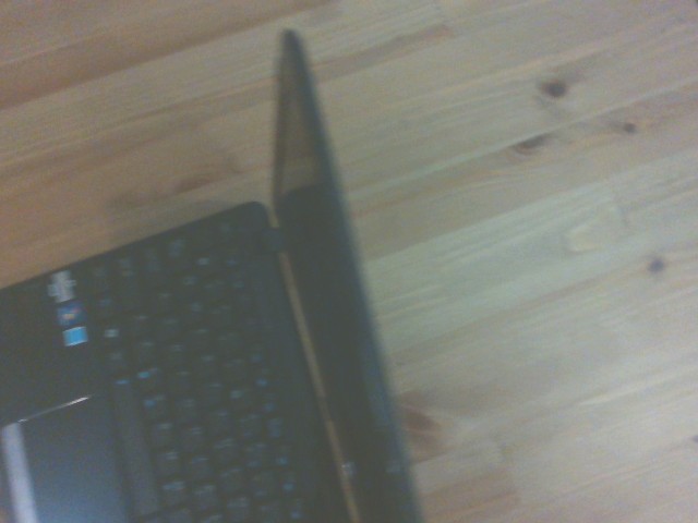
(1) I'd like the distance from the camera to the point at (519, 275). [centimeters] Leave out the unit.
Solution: 45.4
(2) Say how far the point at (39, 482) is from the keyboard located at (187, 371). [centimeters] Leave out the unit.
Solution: 10.6
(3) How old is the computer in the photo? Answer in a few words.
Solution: Can't tell from the photo
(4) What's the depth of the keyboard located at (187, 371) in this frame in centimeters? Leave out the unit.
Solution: 42.2
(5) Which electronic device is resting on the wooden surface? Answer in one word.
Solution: Laptop
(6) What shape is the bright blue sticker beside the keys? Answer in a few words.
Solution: Roughly square
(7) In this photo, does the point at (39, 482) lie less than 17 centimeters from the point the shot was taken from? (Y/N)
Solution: N.
